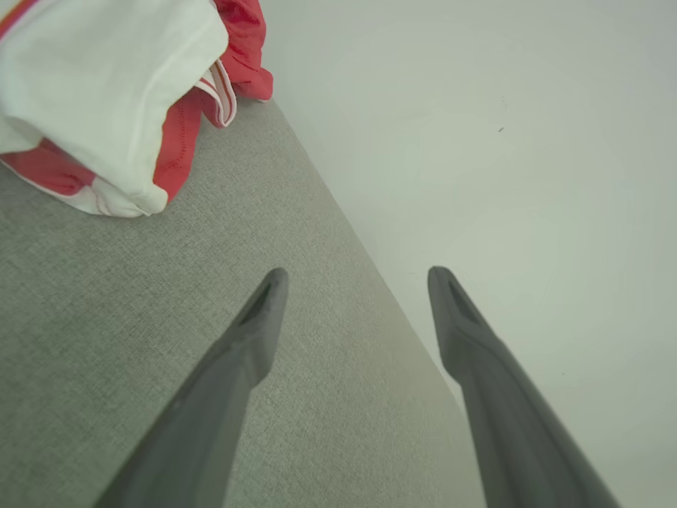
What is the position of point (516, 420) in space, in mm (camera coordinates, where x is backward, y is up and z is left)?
(-62, -32, -34)

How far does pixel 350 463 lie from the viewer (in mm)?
251

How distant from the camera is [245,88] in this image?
288 millimetres

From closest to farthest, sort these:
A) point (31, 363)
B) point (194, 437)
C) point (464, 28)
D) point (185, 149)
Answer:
point (194, 437) → point (31, 363) → point (185, 149) → point (464, 28)

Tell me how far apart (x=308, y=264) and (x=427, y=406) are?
0.268 meters

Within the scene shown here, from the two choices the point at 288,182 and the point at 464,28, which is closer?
the point at 288,182

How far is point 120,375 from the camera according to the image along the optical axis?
0.495ft

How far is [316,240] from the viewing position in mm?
345

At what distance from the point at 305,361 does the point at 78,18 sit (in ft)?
0.721

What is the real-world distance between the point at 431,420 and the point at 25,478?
41.1 centimetres

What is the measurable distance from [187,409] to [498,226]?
642 millimetres

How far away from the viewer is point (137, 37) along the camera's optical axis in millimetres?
162

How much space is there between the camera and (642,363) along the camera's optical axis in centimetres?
70.1

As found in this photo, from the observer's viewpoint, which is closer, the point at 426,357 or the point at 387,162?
the point at 426,357

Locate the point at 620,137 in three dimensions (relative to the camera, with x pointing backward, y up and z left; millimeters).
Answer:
(-526, 189, -456)

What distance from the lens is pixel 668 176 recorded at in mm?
538

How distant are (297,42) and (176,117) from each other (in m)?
0.404

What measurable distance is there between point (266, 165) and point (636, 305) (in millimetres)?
765

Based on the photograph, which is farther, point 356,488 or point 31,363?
point 356,488

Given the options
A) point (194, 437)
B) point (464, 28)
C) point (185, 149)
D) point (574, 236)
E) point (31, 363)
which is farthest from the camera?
point (574, 236)

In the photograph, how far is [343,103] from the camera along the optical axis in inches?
22.02

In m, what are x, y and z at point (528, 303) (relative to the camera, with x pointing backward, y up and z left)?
(-0.675, -0.100, -0.390)

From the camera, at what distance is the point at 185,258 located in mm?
200
